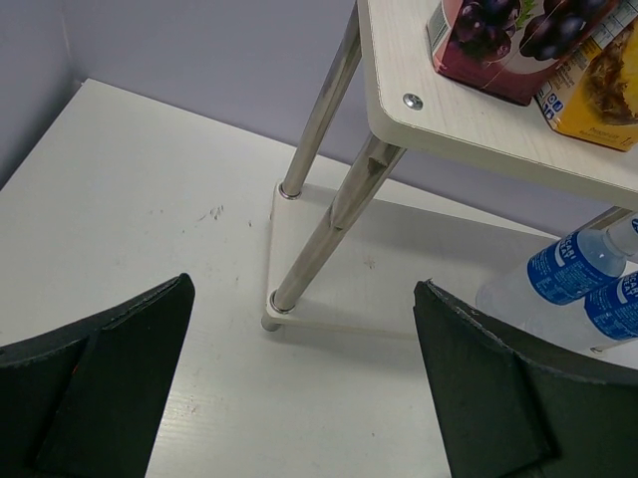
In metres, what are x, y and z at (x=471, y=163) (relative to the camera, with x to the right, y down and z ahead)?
(0.087, -0.044, 0.220)

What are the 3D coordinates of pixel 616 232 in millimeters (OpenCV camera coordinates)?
(288, -9, 372)

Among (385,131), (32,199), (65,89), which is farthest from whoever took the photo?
(65,89)

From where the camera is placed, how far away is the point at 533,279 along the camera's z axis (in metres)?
0.439

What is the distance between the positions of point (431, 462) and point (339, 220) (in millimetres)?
349

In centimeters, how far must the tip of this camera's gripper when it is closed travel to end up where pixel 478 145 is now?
13.2

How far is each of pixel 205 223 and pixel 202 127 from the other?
178 mm

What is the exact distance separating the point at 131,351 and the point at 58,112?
598mm

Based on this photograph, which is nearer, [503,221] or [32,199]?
[32,199]

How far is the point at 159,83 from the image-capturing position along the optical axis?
0.588 m

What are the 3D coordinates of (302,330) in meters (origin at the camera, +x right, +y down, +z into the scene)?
(-0.019, 0.112, 0.495)

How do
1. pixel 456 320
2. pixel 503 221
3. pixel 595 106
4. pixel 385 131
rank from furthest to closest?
pixel 503 221 → pixel 595 106 → pixel 385 131 → pixel 456 320

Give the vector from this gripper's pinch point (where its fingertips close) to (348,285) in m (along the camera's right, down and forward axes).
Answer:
(0.043, 0.035, 0.324)

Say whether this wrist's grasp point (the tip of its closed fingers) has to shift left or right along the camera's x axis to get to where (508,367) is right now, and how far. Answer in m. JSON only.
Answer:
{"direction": "right", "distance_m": 0.043}

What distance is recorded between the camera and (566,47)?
210 mm

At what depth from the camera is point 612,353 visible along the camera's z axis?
649 millimetres

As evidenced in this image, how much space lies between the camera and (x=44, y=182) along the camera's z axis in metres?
0.484

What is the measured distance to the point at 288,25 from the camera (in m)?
0.500

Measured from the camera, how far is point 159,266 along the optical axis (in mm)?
477

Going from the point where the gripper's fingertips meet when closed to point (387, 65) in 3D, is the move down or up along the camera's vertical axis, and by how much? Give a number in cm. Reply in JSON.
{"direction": "up", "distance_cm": 11.8}

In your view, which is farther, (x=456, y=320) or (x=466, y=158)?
(x=466, y=158)

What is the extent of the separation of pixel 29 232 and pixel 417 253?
1.572 feet

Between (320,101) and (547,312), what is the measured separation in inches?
13.95

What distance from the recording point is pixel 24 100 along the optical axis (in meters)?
0.490

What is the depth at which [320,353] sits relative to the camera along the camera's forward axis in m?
0.486

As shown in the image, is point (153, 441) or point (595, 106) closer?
point (153, 441)

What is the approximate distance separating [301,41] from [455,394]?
0.515 metres
